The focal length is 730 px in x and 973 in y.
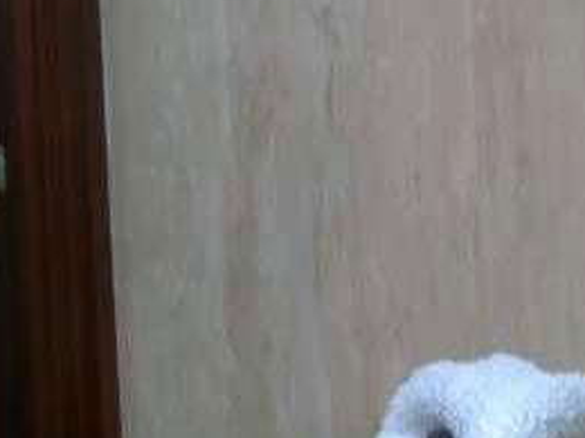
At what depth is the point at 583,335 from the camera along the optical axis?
1.389 ft

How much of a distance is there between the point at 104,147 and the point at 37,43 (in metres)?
0.067

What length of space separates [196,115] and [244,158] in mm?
38

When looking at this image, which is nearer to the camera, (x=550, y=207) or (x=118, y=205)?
(x=550, y=207)

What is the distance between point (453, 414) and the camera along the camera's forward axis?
7.28 inches

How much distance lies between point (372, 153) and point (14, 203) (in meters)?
0.245

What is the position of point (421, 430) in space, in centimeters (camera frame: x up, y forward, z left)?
(-4.4, 20.0, -3.6)

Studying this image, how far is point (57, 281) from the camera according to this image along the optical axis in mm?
512

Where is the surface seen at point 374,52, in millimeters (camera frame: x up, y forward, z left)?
(79, 459, -53)

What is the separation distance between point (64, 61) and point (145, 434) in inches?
7.48

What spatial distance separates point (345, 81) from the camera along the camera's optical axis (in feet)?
1.525

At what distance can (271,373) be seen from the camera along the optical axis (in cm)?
48.5

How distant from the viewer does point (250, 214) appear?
19.16 inches

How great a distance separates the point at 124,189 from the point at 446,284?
21.9cm

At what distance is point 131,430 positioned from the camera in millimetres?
516

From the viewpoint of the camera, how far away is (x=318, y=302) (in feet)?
1.556

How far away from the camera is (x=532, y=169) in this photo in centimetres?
43.0

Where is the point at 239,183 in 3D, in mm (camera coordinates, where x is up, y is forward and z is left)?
(18, 488, 31)

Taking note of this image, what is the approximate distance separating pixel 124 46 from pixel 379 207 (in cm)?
18.8
